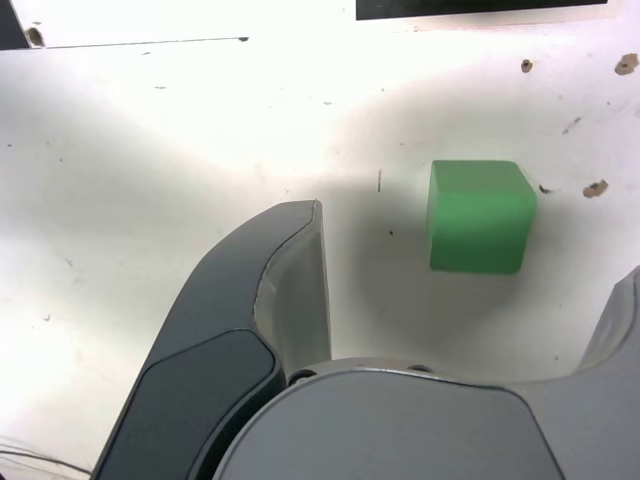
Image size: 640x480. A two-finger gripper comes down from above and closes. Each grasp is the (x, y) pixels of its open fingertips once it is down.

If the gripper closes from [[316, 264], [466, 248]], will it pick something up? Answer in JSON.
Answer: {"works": false, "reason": "finger_hits_object"}

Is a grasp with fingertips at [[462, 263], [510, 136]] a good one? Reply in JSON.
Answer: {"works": true}

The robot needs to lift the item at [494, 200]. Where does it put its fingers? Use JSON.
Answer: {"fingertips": [[392, 232], [559, 173]]}

